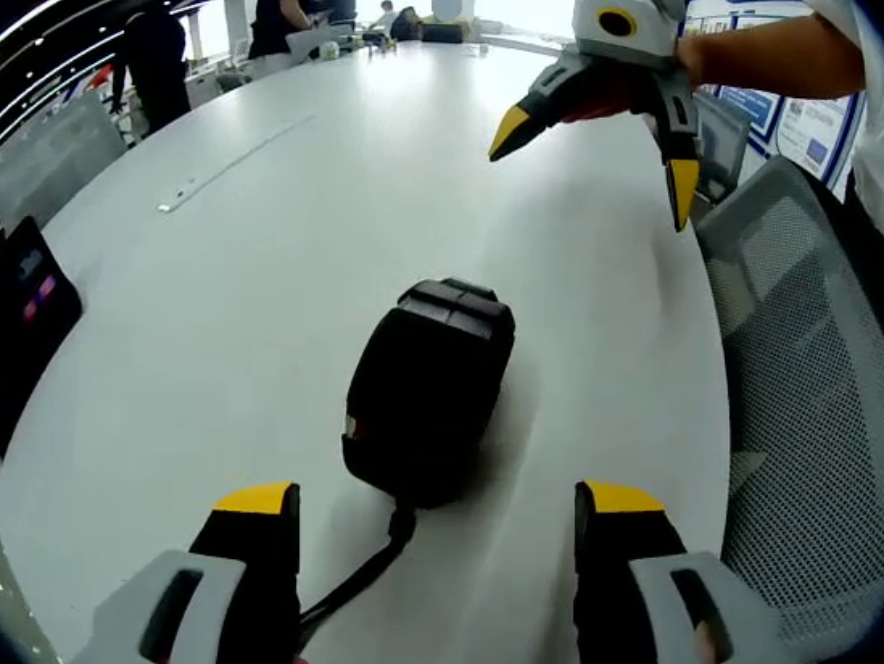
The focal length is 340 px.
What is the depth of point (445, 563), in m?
0.13
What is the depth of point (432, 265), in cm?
24.9
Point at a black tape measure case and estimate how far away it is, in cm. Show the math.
Location: (435, 356)
Edges: (358, 366), (491, 411)
Apparent span = sqrt((491 - 358)^2 + (411 - 366)^2) = 140 px
True span: about 4.3 cm
Distance = focal length * true span / apparent span = 340 * 4.3 / 140 = 10.4 cm
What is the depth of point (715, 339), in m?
0.22
